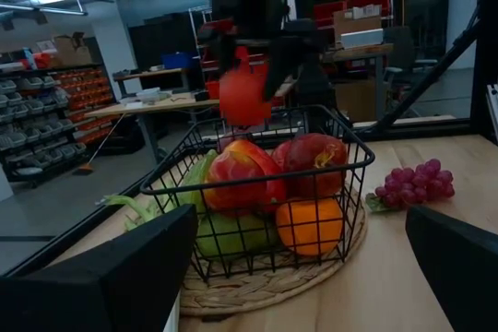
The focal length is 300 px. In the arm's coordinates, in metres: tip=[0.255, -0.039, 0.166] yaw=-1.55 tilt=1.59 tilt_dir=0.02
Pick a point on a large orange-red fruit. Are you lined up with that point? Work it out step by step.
Large orange-red fruit: at (318, 152)
Where the gripper would land, going straight down: below the image
Offset right in the image ~ 0.029 m
Offset up in the image ~ 0.219 m
Image right, in the arm's axes = (cos(yaw), sin(yaw)) = (cos(-1.55), sin(-1.55)) = (0.021, -1.000)
Image up, in the arm's axes = (-sin(yaw), cos(yaw)) = (1.000, 0.021)
Move = offset right * image right + offset up * image up = 0.029 * (0.021, -1.000) + 0.219 * (1.000, 0.021) = (0.220, -0.024) m
Target = tip + move = (0.255, -0.039) + (0.220, -0.024) = (0.475, -0.063) m
Distance to move = sqrt(0.220**2 + (-0.024)**2) = 0.221 m
Lined up (within 0.02 m)? 0.221 >= 0.02, so no
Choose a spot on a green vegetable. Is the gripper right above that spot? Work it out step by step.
Green vegetable: at (256, 243)
Where the gripper would land, going straight down: below the image
Offset right in the image ~ -0.048 m
Offset up in the image ~ 0.192 m
Image right, in the arm's axes = (cos(yaw), sin(yaw)) = (cos(-1.55), sin(-1.55)) = (0.021, -1.000)
Image up, in the arm's axes = (-sin(yaw), cos(yaw)) = (1.000, 0.021)
Move = offset right * image right + offset up * image up = -0.048 * (0.021, -1.000) + 0.192 * (1.000, 0.021) = (0.191, 0.052) m
Target = tip + move = (0.255, -0.039) + (0.191, 0.052) = (0.446, 0.013) m
Distance to move = sqrt(0.191**2 + 0.052**2) = 0.198 m
Lined up (within 0.02 m)? 0.198 >= 0.02, so no
